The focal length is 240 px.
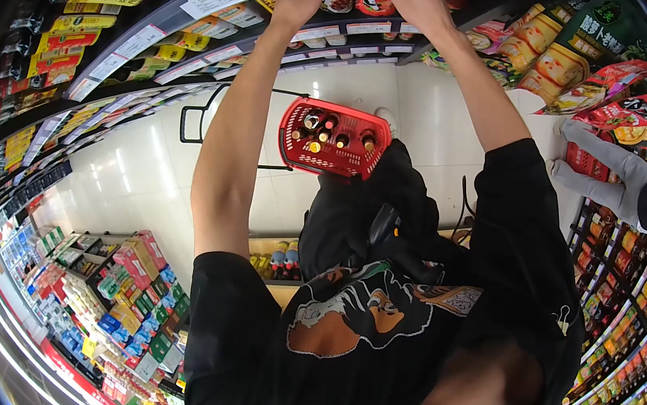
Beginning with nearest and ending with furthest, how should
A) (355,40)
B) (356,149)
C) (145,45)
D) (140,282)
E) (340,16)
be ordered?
(145,45)
(340,16)
(355,40)
(356,149)
(140,282)

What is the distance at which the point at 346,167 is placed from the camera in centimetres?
114.6

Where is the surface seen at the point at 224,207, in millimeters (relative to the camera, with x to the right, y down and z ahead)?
(-109, 5, 253)

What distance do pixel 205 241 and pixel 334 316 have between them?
16.2 cm

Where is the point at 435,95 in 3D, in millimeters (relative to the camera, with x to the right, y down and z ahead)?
(614, -596, 1151)

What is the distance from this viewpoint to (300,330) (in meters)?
0.24

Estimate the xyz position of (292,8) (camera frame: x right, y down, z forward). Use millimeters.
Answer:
(-44, -263, 250)

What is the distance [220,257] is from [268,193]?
1.29 meters

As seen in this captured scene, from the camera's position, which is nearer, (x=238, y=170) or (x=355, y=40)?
(x=238, y=170)

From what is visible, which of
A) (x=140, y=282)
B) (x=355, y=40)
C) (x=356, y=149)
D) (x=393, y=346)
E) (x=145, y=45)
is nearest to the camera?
(x=393, y=346)

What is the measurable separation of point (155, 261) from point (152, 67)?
179.2 cm

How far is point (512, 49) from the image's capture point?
21.3cm

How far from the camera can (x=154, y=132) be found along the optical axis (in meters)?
3.27

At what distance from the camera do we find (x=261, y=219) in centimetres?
161.0

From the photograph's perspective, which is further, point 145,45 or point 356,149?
point 356,149

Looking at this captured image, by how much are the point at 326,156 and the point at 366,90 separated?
410 millimetres

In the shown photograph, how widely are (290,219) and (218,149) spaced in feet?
4.45

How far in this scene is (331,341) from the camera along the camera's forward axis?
0.726ft

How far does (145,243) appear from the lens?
1.62 meters

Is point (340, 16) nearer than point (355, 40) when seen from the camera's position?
Yes

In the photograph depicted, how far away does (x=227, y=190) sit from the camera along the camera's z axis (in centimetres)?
25.8

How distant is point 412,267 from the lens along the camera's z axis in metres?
0.37

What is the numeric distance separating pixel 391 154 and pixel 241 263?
2.277 feet
